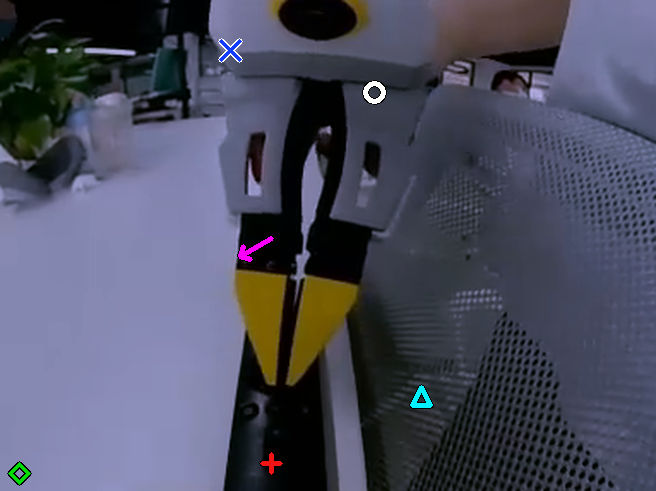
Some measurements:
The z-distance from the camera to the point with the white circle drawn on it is 0.137 m.
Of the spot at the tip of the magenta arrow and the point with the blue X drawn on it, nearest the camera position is the point with the blue X drawn on it.
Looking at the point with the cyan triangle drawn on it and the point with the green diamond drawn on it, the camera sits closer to the point with the green diamond drawn on it.
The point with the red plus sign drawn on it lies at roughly 0.108 m from the camera.
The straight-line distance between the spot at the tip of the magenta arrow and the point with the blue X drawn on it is 0.078 m.
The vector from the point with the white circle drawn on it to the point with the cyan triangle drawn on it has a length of 0.147 m.
